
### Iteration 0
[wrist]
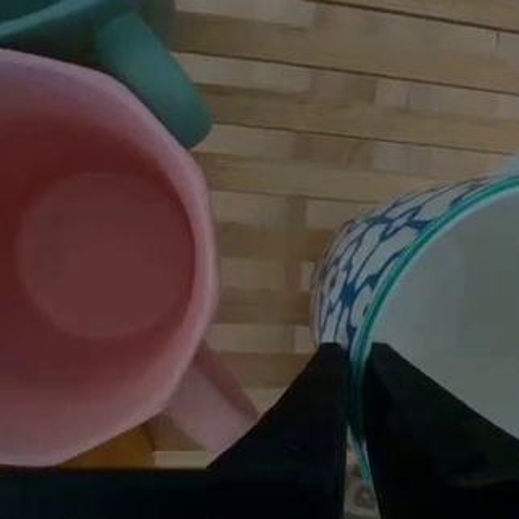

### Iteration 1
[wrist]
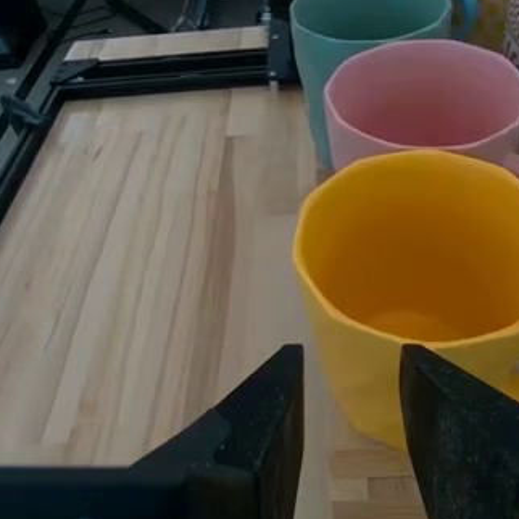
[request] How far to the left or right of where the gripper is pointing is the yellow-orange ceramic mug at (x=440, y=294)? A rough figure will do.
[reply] right 2 inches
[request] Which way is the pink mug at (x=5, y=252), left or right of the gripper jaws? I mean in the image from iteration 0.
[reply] left
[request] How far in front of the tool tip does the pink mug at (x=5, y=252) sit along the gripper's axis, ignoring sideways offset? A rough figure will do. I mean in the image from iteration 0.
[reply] 3 inches
